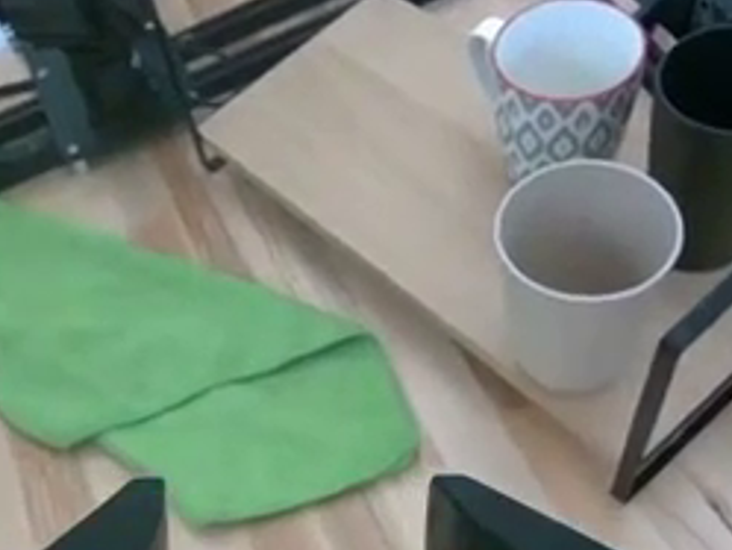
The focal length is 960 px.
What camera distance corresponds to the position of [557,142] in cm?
59.3

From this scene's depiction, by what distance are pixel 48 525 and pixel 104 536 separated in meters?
0.574

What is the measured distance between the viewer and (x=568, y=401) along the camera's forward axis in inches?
22.75

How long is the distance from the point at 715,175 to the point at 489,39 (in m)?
0.160

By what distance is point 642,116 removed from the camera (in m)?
0.740

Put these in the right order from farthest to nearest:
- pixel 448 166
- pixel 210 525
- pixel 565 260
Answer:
pixel 448 166 → pixel 210 525 → pixel 565 260

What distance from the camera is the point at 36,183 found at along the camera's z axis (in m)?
0.791

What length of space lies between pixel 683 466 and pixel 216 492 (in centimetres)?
28.2

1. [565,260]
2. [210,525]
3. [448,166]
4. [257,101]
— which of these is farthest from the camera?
[257,101]

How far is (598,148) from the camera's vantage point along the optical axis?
1.960 feet

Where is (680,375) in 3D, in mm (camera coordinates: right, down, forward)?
(176, 58, 579)

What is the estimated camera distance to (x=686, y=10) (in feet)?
2.623

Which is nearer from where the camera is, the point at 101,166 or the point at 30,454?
the point at 30,454

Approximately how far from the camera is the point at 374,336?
660mm

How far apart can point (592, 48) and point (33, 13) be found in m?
0.404

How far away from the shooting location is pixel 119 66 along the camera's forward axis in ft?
2.541

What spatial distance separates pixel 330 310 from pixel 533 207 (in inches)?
8.11

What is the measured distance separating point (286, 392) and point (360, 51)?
0.287 metres

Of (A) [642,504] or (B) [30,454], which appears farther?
(B) [30,454]

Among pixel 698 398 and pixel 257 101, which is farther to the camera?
pixel 257 101

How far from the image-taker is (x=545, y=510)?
0.586m

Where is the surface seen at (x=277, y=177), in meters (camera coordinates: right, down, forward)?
(-0.067, -0.070, 0.704)

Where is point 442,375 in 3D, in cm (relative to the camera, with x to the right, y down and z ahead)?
(4.8, 6.7, 64.5)
